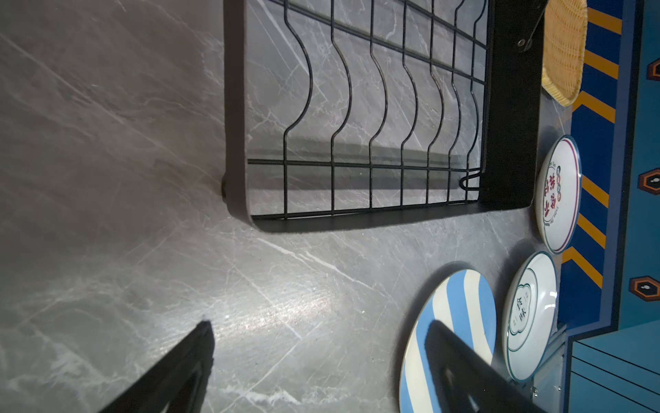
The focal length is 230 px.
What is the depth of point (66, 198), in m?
0.116
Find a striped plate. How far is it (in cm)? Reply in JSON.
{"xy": [461, 302], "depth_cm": 30.4}
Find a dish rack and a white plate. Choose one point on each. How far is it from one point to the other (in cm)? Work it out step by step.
Dish rack: pixel (434, 182), depth ≈ 26.0 cm
White plate: pixel (528, 317), depth ≈ 41.7 cm
Gap across the image ≈ 32.7 cm
Depth gap = 41.7 − 26.0 = 15.7 cm
Distance = √(gap across the image² + depth gap²) = √(32.7² + 15.7²) = 36.3 cm
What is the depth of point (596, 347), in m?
0.515
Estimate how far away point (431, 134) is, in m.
0.251
